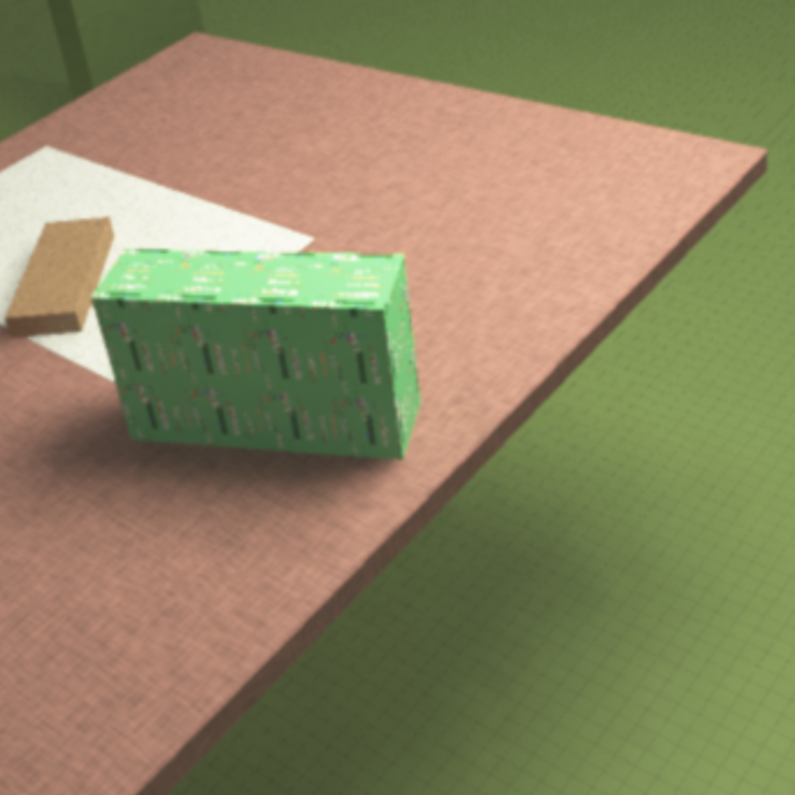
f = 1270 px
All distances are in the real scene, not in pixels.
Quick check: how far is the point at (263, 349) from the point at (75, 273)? About 35.2 cm.
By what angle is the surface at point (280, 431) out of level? About 90°.
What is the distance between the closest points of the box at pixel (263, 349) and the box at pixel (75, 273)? About 13.0 cm.
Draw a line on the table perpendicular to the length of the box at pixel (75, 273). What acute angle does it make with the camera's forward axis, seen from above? About 90°.
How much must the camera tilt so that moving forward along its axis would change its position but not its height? About 39°.
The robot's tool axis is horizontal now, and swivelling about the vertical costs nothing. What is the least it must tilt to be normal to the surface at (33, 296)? About 90°.
